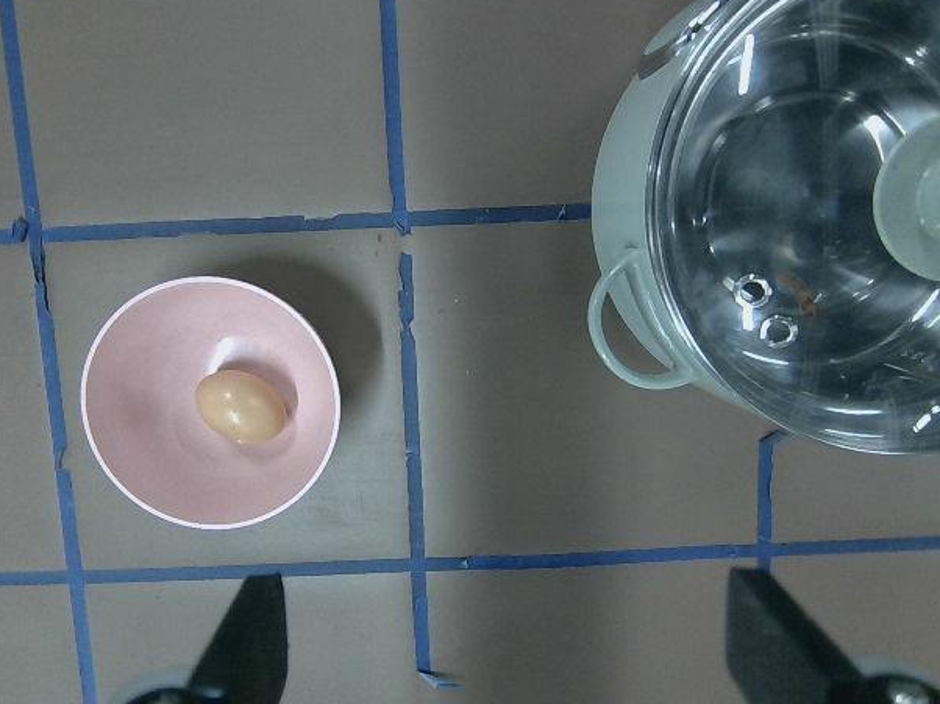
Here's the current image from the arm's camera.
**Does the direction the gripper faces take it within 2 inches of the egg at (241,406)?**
Nope.

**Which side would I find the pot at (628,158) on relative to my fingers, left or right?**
right

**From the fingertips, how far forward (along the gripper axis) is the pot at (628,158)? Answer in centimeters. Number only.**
23.2

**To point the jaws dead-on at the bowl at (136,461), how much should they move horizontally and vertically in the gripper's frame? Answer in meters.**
left 0.203, then down 0.053

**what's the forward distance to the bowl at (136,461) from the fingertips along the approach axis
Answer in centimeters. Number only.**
27.6

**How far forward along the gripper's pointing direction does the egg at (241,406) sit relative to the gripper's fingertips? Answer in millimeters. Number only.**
286

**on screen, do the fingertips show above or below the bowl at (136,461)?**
Below.

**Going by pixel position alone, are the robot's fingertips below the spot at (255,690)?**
Nope.

